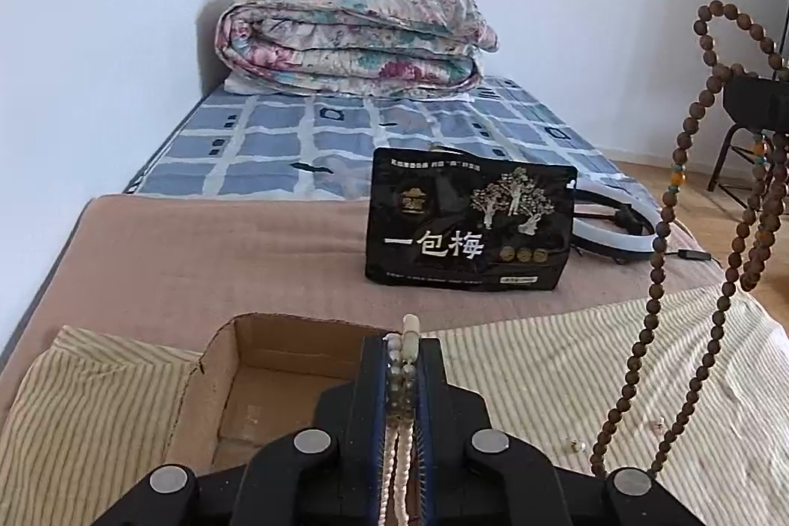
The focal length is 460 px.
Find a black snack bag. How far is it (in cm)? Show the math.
Position in the image: (452, 219)
Edges: (466, 288), (475, 156)
Size in the image = √((475 - 466)² + (288 - 156)²) = 132 px
Actual size ≈ 14.9 cm
Distance from the camera = focal length × actual size / size in the image = 460 × 14.9 / 132 = 51.9 cm
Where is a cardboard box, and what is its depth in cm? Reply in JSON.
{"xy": [260, 381], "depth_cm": 36.9}
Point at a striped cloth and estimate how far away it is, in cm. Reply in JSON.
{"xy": [94, 411], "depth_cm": 30.7}
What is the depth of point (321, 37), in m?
1.092
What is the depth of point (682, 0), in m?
1.555
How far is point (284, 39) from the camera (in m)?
1.067
